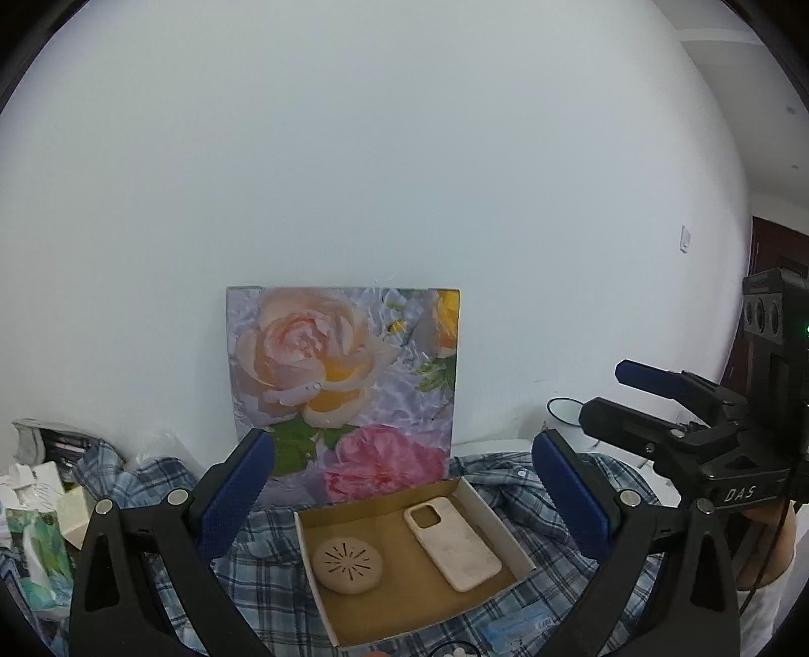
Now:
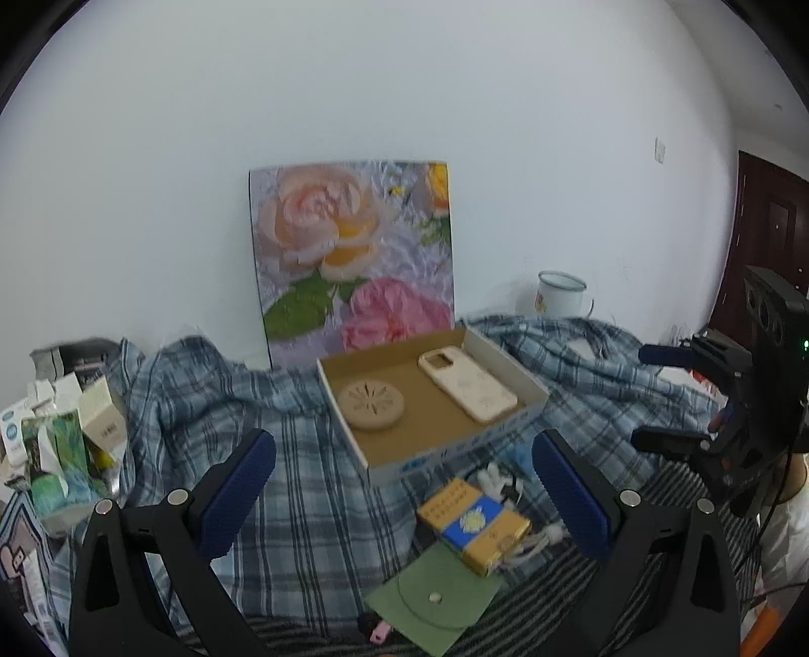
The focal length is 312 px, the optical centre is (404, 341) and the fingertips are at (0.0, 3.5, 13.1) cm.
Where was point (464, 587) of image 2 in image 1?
out of view
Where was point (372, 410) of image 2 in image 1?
[348, 574]
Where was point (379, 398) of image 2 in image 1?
[356, 561]
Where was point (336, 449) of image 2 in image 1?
[310, 606]
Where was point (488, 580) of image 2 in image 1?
out of view
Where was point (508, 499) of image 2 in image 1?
out of view
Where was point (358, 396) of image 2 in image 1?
[334, 557]
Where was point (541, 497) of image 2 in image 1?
out of view
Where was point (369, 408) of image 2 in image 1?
[345, 571]
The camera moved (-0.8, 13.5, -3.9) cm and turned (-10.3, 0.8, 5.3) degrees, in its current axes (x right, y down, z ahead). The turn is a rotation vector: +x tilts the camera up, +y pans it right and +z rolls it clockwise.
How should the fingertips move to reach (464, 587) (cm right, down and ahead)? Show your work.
Match in image 1: out of view, so can't triangulate
Depth by eye: about 17.7 cm
Right of the camera: about 4.5 cm
Down from the camera: about 18.5 cm
From the fingertips = (right, down, depth) - fingertips = (4.5, 18.5, 17.7) - (0.0, 3.5, 13.1) = (4.5, 15.0, 4.6) cm
Is that point where the fingertips would close? no
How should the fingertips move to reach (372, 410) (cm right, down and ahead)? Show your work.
Match in image 1: (348, 574)
Lens distortion: too large to triangulate
Depth by eye: about 35.0 cm
Right of the camera: about -3.6 cm
Down from the camera: about 7.9 cm
From the fingertips = (right, down, depth) - fingertips = (-3.6, 7.9, 35.0) - (0.0, 3.5, 13.1) = (-3.6, 4.4, 21.9) cm
Is that point where the fingertips would close? no
